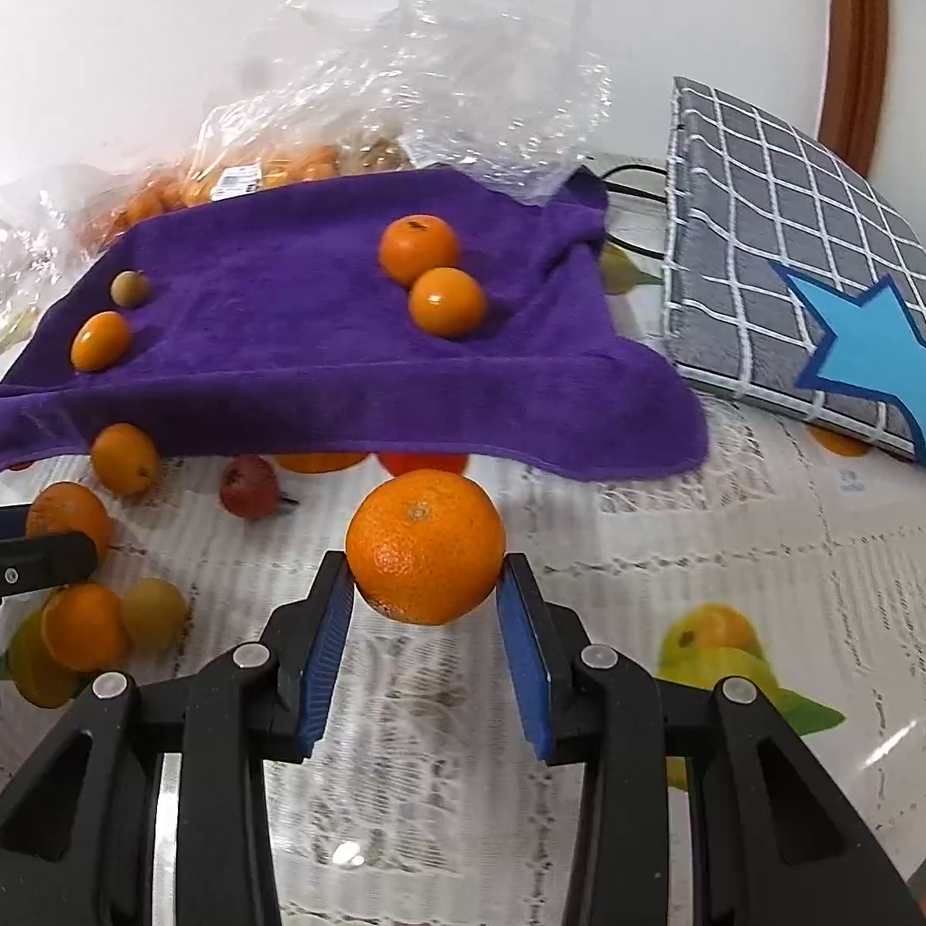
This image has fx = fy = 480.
[request] Could a parallel gripper set to 4.7 centimeters close around the big mandarin seen at 425,541?
[reply] yes
[request] What's the distance to the small yellow fruit seen at 153,608 from the camera position? Answer in a sentence.
[reply] The distance between the camera and the small yellow fruit seen at 153,608 comes out to 13.7 centimeters.
[request] Which is at less depth: the grey checked cushion or the big mandarin seen at 425,541? Answer in a sentence.
[reply] Looking at the grey checked cushion and the big mandarin seen at 425,541, what sits nearer the lens is the big mandarin.
[request] Calculate the distance from the small yellow fruit seen at 153,608 to the grey checked cushion seen at 763,197. Answer in a sentence.
[reply] The estimated distance from the grey checked cushion seen at 763,197 to the small yellow fruit seen at 153,608 is 40.5 centimeters.
